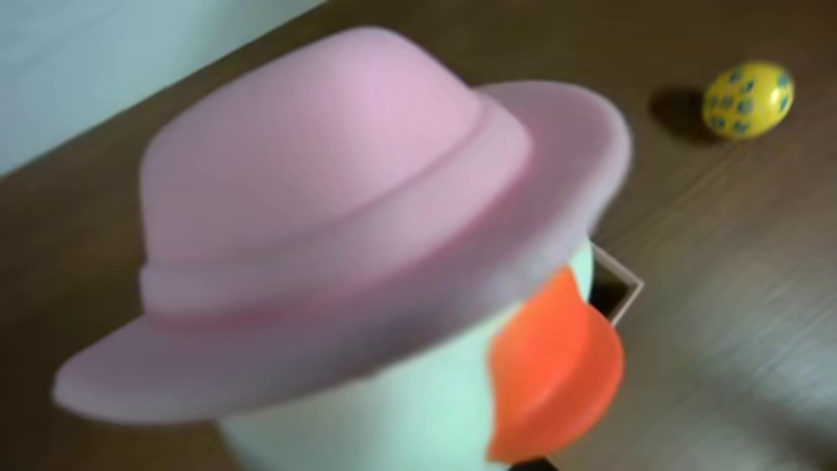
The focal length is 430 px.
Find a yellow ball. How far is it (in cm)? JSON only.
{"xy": [748, 98], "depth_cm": 36.9}
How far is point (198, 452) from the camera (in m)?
0.326
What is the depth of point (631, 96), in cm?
43.9
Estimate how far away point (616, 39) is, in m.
0.465
